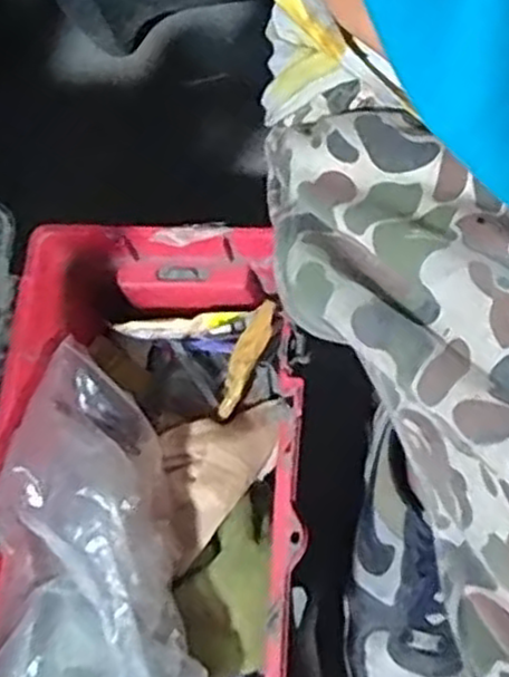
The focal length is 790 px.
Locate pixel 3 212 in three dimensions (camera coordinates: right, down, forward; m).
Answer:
(-0.174, -0.093, 0.586)

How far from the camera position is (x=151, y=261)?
638 millimetres

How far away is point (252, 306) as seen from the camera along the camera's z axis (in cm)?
64.6

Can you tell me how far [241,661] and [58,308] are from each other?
11.41 inches

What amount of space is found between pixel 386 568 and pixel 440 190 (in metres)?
0.367

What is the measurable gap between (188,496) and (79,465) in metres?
0.096

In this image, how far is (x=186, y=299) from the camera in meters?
0.649

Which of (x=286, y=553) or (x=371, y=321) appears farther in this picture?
(x=286, y=553)

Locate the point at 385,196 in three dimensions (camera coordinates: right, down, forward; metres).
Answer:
(0.058, -0.063, 0.342)

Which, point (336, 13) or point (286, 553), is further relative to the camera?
point (286, 553)

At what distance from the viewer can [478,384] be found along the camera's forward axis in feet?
0.918

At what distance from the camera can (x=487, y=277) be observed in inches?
11.55

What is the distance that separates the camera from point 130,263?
2.094 feet

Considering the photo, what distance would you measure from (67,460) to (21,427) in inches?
1.43

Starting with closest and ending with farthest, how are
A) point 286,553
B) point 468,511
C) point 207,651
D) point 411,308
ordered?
point 468,511 → point 411,308 → point 286,553 → point 207,651

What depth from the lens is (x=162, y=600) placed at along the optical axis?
573 mm

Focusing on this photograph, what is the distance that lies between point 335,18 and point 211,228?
246mm

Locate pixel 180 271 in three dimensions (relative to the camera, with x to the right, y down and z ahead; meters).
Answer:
(-0.056, -0.056, 0.636)

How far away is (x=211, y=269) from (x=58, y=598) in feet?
0.802

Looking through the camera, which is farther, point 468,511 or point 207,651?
point 207,651

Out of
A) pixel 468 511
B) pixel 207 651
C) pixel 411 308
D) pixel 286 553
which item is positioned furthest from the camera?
pixel 207 651

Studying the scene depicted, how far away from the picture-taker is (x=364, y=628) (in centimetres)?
62.6

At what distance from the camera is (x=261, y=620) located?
0.609 meters
